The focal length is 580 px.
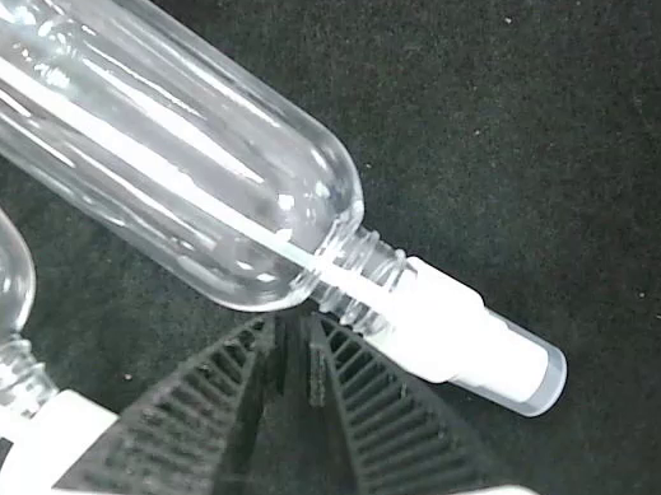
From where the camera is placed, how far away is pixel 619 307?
0.505ft

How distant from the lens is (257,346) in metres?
0.119

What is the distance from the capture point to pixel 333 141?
14.9cm

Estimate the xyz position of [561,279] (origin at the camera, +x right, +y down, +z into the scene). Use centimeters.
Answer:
(6.1, 0.8, 15.4)

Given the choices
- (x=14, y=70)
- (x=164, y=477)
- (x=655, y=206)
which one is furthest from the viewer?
(x=655, y=206)

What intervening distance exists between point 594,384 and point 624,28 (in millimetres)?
96

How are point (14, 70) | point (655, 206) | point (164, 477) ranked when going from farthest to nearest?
1. point (655, 206)
2. point (14, 70)
3. point (164, 477)

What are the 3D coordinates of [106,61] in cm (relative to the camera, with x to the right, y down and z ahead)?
(-5.0, -4.1, 12.9)

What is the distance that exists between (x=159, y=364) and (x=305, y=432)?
41 millimetres

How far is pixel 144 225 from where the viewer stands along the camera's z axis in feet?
0.435

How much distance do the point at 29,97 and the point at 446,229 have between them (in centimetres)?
10.3

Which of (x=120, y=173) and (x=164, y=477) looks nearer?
(x=164, y=477)

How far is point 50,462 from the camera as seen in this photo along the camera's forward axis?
0.391 ft

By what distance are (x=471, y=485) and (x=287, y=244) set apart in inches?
2.40

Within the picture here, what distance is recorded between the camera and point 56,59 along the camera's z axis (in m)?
0.126

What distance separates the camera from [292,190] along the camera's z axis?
128 millimetres

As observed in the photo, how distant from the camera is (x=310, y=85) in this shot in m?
0.153

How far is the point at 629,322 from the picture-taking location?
154mm

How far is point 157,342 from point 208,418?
56mm

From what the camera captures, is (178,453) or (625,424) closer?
(178,453)

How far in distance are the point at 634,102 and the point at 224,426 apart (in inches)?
5.31

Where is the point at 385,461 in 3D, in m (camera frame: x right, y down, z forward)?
(0.009, 0.033, 0.091)
